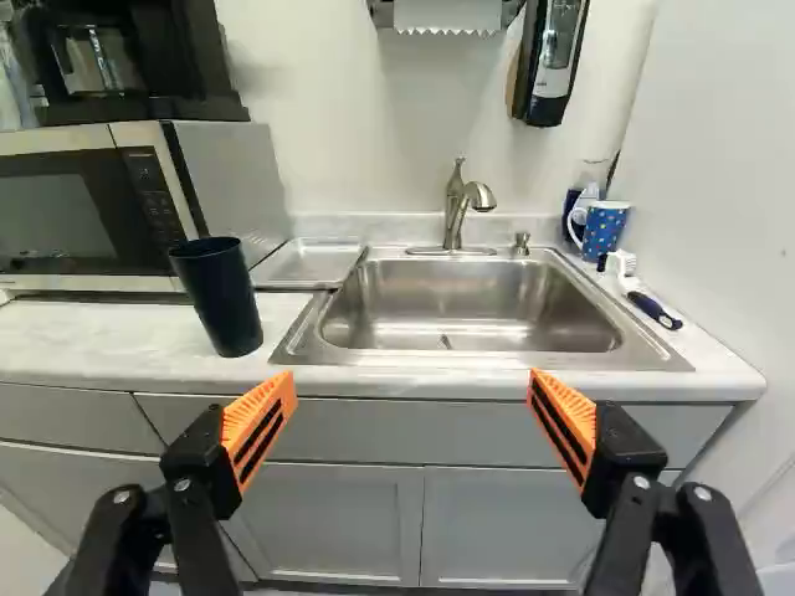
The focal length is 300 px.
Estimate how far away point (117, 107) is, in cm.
46.5
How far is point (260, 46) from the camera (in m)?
0.714
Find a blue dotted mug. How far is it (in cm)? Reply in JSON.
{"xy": [605, 216], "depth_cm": 70.1}
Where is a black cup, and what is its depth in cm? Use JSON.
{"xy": [211, 267], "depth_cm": 38.4}
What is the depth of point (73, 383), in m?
0.442
